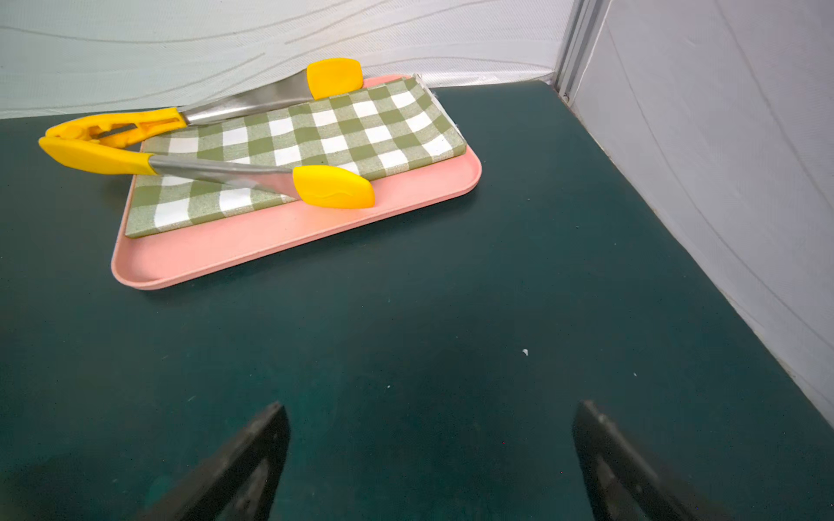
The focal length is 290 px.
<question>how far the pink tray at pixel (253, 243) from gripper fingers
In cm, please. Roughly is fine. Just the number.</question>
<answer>22</answer>
